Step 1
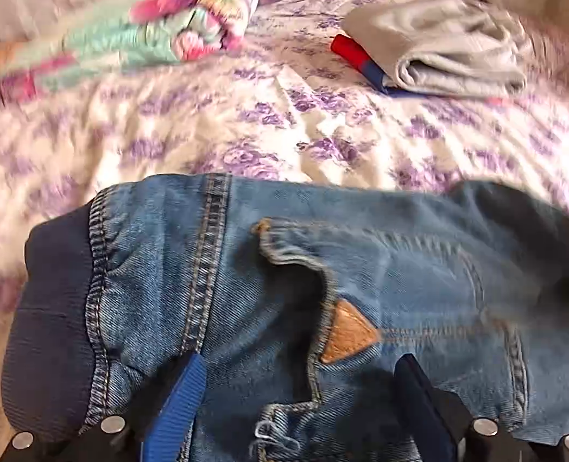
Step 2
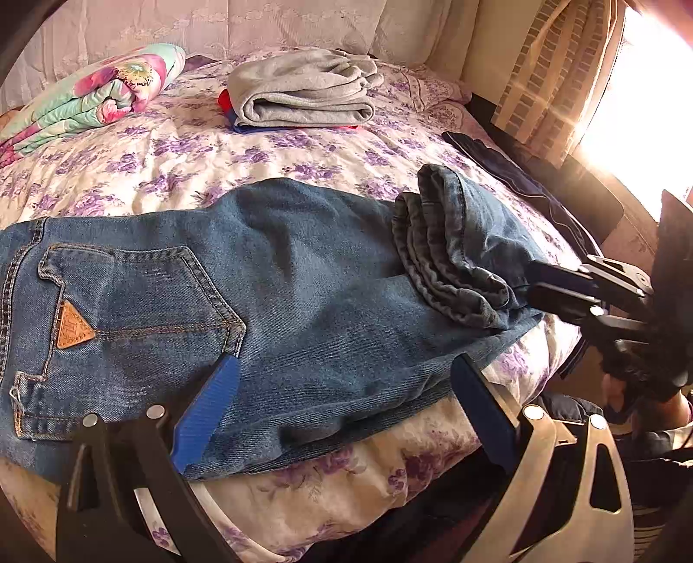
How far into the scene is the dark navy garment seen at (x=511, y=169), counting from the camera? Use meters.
0.519 metres
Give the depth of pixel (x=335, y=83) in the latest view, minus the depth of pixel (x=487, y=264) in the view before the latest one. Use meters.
0.163 metres
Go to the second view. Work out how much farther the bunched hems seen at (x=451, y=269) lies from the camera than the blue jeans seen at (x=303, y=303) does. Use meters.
0.026 metres
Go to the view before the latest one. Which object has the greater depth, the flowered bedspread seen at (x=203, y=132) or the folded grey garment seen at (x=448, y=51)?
The folded grey garment
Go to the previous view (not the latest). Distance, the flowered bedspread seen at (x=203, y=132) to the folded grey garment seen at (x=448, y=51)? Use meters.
0.294 metres
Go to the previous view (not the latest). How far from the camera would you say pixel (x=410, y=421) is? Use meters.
0.083 metres
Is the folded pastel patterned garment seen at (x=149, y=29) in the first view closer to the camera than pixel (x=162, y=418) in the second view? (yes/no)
No
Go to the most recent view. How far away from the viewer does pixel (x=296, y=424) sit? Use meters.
0.094 metres
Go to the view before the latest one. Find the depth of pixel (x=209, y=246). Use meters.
0.118 metres
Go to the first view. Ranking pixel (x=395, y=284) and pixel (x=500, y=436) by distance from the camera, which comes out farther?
Pixel (x=395, y=284)
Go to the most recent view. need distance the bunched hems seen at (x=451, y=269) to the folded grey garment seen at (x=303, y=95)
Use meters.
0.323 metres
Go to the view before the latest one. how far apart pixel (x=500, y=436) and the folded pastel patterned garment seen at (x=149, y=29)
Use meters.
0.546 metres
